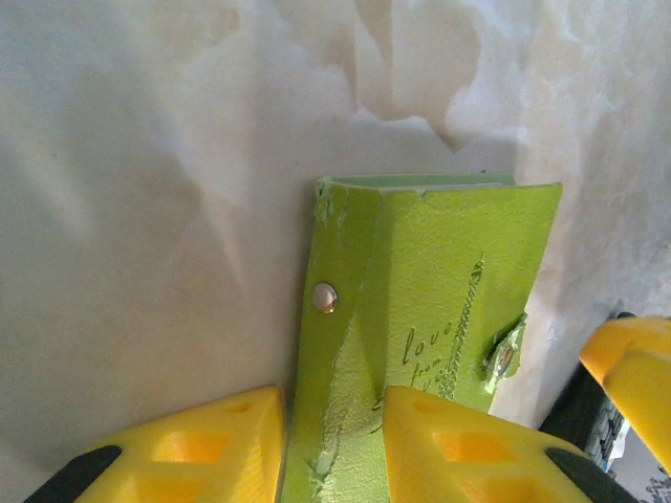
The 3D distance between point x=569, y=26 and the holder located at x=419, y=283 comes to 9cm.
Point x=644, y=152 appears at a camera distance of 19cm.
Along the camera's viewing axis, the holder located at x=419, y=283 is 9cm out.
